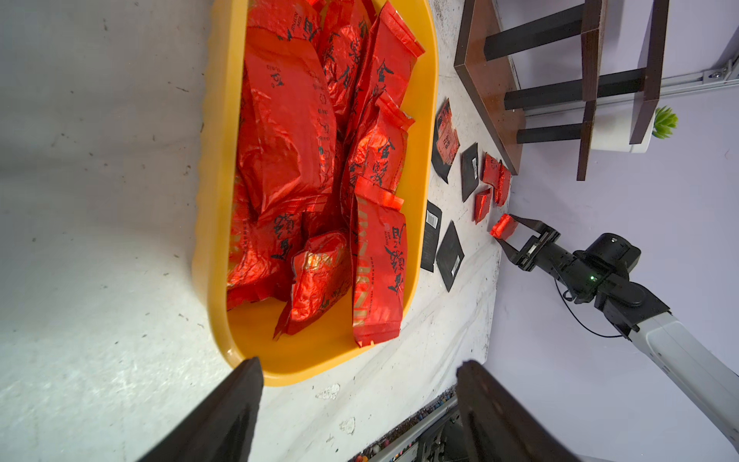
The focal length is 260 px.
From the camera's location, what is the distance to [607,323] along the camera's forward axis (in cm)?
59.6

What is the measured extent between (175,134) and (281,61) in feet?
0.221

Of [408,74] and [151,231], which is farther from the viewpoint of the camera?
[408,74]

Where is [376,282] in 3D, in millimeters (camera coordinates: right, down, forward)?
(9, 35, 176)

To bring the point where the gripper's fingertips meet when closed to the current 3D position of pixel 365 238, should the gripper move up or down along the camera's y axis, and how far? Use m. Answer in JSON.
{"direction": "up", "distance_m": 0.043}

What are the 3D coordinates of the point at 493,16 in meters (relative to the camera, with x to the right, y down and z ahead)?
(0.227, -0.345, 0.452)

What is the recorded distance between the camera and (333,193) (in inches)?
7.62

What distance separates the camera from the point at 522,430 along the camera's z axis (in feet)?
0.216

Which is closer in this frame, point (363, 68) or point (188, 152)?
point (188, 152)

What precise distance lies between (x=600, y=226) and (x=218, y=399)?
83.7 cm

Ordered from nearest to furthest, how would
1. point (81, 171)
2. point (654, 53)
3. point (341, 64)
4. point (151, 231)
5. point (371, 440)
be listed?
point (81, 171)
point (151, 231)
point (341, 64)
point (371, 440)
point (654, 53)

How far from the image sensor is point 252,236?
5.79 inches

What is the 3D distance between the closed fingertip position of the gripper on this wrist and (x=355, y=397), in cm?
21.9

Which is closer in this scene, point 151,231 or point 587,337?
point 151,231

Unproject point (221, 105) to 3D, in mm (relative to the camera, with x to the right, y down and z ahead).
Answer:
(-54, -44, 99)

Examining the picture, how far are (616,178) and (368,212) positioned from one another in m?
0.760

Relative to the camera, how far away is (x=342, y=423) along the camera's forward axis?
266 millimetres

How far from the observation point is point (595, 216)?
0.642 m

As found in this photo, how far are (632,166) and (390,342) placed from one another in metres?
0.725

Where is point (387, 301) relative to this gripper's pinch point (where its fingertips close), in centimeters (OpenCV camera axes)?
(1.7, -0.2, 8.8)

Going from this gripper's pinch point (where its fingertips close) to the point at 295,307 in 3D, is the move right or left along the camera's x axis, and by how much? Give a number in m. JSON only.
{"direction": "left", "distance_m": 0.042}

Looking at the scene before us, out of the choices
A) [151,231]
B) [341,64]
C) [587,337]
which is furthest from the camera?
[587,337]

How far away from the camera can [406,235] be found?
0.224 metres

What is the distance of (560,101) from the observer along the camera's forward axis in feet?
1.627

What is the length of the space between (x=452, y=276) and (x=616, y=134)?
0.460 m

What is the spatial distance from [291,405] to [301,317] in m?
0.100

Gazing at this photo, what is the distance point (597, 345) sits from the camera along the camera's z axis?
1.976ft
